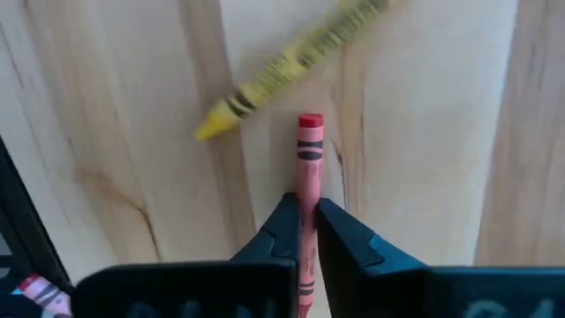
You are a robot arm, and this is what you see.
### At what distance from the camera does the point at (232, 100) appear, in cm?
8.4cm

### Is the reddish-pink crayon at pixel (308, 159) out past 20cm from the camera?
no

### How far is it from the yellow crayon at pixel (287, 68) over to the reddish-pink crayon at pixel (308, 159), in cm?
2.8cm

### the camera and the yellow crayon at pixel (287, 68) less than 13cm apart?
yes

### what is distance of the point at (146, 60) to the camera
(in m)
0.081m

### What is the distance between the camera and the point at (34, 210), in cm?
10.3cm

